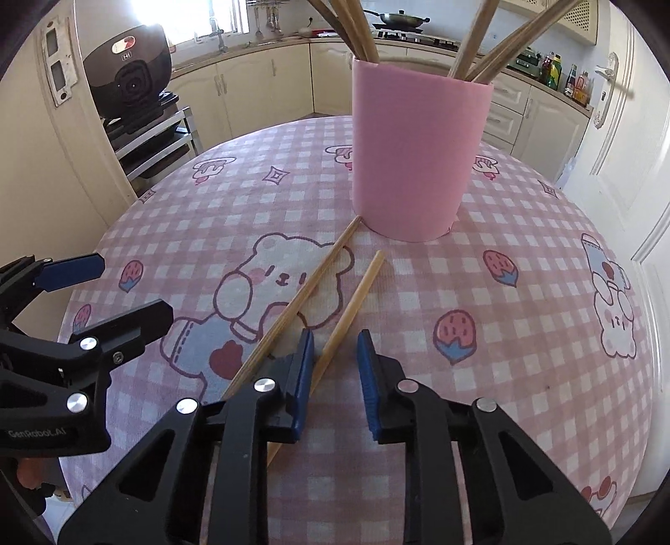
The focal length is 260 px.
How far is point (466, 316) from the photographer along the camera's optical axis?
0.436 feet

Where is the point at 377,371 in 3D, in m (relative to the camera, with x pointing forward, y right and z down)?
(0.092, 0.017, 0.037)

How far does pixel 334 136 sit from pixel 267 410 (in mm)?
279

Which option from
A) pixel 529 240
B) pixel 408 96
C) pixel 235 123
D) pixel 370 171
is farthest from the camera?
pixel 235 123

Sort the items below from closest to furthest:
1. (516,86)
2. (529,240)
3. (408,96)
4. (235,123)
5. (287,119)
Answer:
(408,96), (529,240), (516,86), (235,123), (287,119)

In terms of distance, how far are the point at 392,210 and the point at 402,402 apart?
0.114 metres

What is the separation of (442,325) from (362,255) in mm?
65

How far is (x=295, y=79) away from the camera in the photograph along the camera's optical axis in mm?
1561

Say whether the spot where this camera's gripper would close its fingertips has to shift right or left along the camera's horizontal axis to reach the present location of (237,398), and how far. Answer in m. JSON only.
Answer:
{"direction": "left", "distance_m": 0.031}

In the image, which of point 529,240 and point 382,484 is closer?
point 382,484

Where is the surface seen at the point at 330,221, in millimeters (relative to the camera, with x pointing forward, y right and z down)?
(181, -3, -36)

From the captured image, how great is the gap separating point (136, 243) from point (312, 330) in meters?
0.180

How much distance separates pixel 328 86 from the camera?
1679mm

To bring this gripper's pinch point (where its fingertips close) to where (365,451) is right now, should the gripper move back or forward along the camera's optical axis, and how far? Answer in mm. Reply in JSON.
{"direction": "back", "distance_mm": 34}

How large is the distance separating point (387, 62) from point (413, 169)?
0.082 metres

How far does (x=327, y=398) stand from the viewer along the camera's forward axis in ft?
0.365

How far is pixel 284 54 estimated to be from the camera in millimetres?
1334

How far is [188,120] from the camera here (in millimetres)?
627

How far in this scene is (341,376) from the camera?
11.8 centimetres

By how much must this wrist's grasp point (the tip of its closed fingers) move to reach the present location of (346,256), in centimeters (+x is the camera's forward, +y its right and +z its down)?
(3.2, 0.7, -4.6)

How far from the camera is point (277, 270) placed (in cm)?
15.7

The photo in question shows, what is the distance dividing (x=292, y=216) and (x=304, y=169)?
2.56 inches

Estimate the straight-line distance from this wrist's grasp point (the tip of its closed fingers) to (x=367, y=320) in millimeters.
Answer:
21

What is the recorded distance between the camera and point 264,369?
0.391 ft

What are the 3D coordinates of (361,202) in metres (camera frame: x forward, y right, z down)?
(0.170, 0.019, -0.048)

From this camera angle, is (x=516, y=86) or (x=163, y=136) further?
(x=516, y=86)
